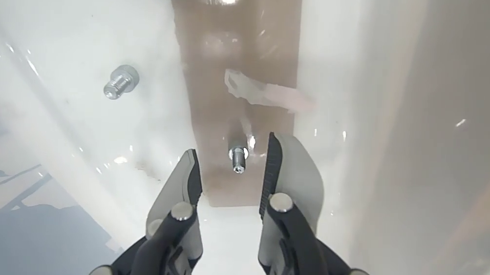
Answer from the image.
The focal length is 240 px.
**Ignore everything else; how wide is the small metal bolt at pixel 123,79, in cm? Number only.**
1.3

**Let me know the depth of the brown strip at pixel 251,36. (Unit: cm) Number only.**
11.2

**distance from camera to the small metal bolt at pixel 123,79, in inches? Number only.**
4.7

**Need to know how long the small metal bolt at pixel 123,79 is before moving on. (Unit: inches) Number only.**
0.8

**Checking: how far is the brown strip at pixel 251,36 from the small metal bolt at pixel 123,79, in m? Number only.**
0.068

